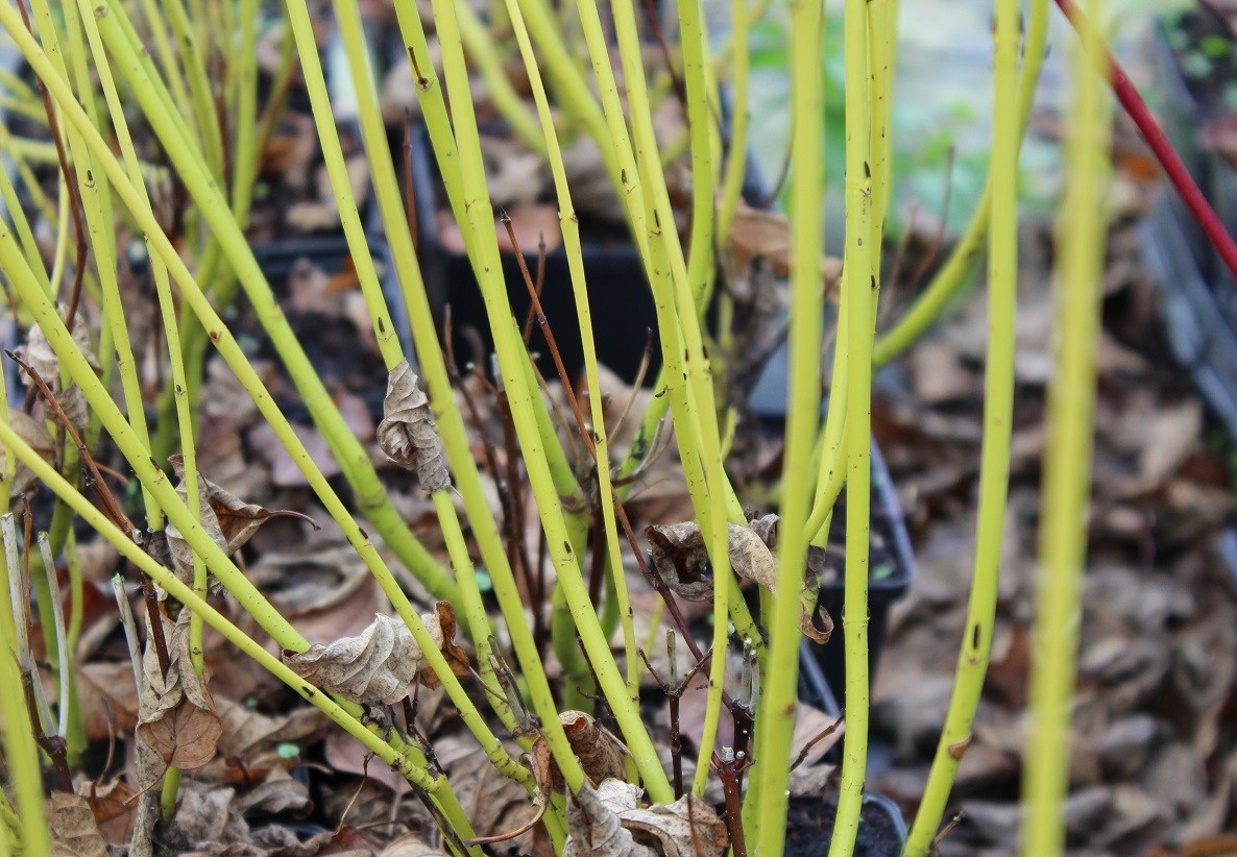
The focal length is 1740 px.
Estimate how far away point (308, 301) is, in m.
1.13
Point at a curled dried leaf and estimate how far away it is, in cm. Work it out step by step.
Pixel: (379, 659)
Opposite edges: (297, 675), (453, 643)
Size in the image = √((453 - 297)² + (675 - 643)²) = 159 px
Physical size ≈ 5.5 cm
Depth = focal length · physical size / size in the image = 1740 · 5.5 / 159 = 60.2 cm
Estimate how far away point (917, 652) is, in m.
1.19
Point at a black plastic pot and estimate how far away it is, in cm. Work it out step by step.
Pixel: (558, 302)
Opposite edges: (417, 238), (654, 326)
Size in the image = √((654 - 417)² + (326 - 238)²) = 253 px
Physical size ≈ 16.4 cm
Depth = focal length · physical size / size in the image = 1740 · 16.4 / 253 = 112.8 cm
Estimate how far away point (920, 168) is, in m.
1.54
